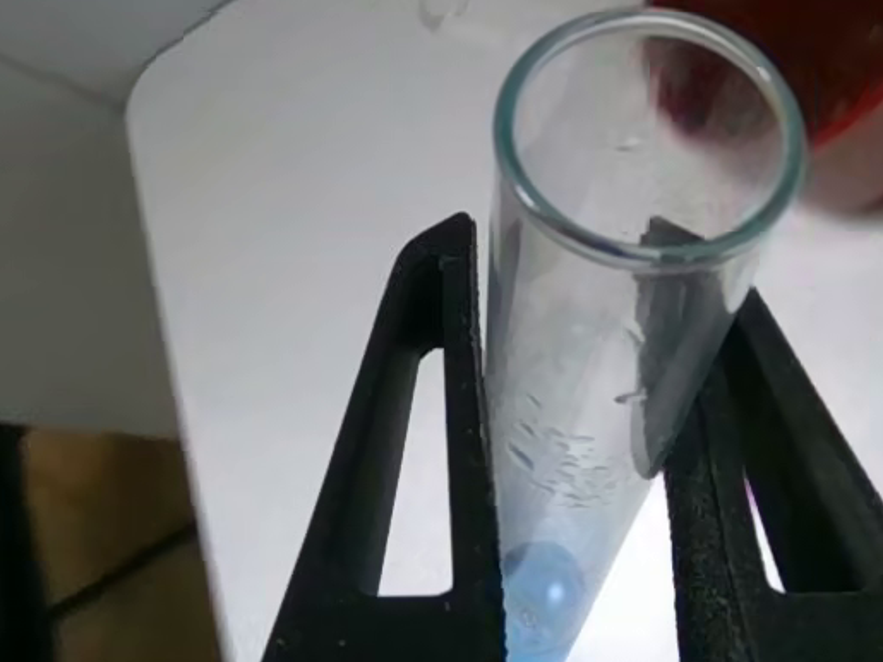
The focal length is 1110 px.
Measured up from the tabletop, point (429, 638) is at 12 in.
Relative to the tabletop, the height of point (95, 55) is 1 in.
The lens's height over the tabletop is 15 in.
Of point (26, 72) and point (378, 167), point (378, 167) is lower.
